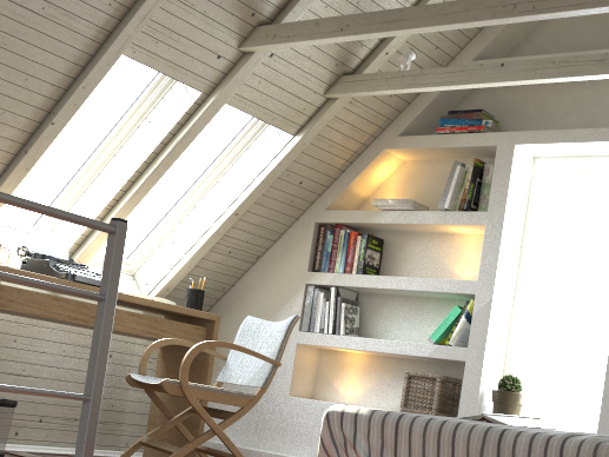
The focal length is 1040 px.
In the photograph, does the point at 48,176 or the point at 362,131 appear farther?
the point at 362,131

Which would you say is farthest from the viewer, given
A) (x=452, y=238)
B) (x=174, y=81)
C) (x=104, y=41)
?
(x=452, y=238)

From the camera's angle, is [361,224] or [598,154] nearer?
[598,154]

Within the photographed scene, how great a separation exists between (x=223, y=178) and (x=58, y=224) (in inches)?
33.6

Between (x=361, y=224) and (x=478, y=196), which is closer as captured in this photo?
(x=478, y=196)

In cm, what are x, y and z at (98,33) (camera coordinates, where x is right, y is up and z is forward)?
(-79, 73, 419)

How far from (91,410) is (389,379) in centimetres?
296

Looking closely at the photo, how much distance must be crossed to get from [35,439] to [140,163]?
145 cm

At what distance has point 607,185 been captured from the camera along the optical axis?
494cm

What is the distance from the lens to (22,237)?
5117 mm

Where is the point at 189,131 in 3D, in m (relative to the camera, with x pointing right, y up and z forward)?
(-0.51, 0.42, 4.74)

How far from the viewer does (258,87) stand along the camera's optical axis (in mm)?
4800

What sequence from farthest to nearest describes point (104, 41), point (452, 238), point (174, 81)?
1. point (452, 238)
2. point (174, 81)
3. point (104, 41)

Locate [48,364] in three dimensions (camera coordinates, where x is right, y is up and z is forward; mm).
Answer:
(-1251, -667, 5095)

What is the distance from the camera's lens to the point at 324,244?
5.55 metres

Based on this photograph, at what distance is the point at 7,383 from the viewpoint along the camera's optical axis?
193 inches

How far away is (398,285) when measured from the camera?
5.16 m

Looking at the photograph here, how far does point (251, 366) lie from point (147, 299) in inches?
28.4

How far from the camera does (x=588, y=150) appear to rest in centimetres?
482

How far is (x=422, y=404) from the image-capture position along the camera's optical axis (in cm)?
488

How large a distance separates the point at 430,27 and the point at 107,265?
1.87m

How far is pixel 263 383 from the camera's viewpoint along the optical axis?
13.7 ft

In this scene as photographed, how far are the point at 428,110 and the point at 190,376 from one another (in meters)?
1.80
